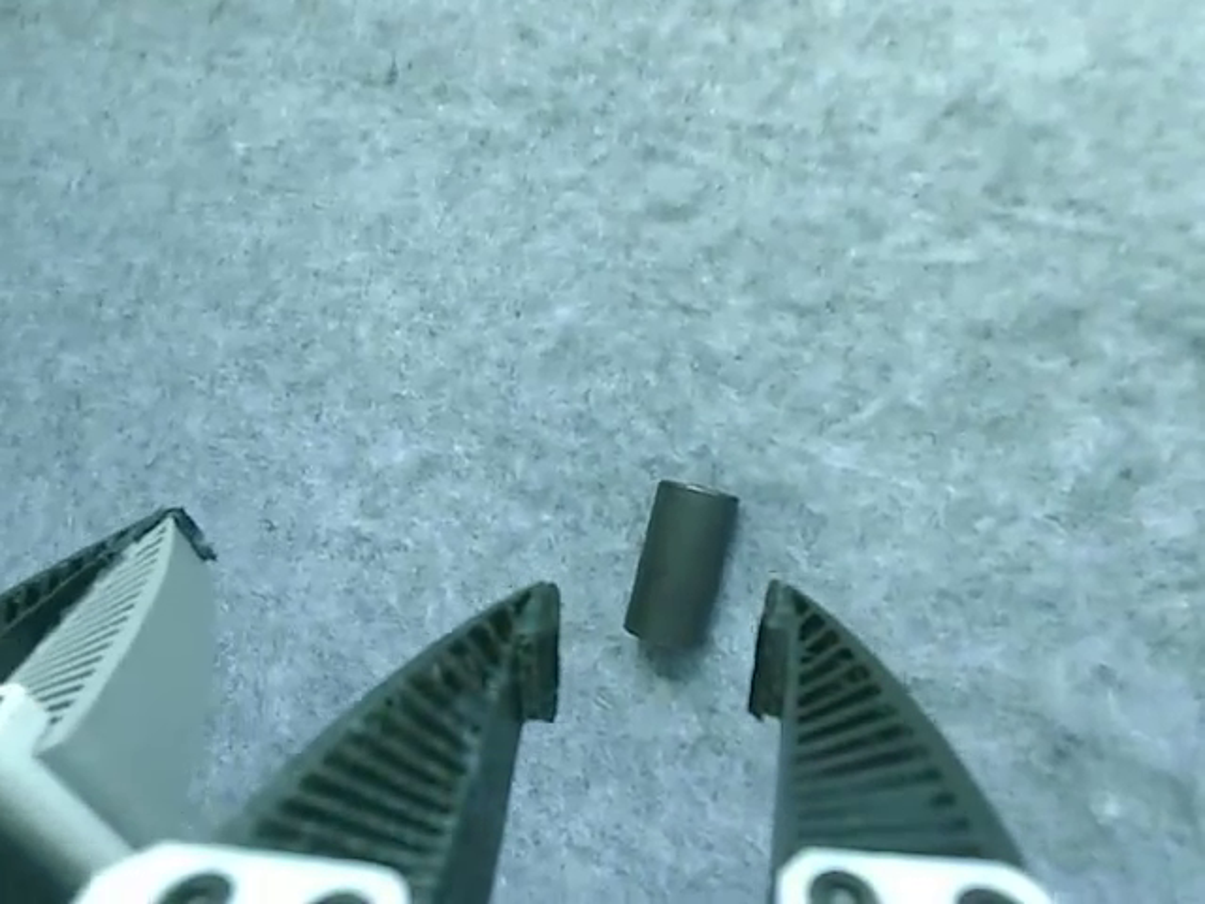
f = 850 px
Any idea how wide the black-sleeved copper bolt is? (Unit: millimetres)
18 mm
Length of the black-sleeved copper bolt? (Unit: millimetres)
35 mm
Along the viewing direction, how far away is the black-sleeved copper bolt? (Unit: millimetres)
178 mm
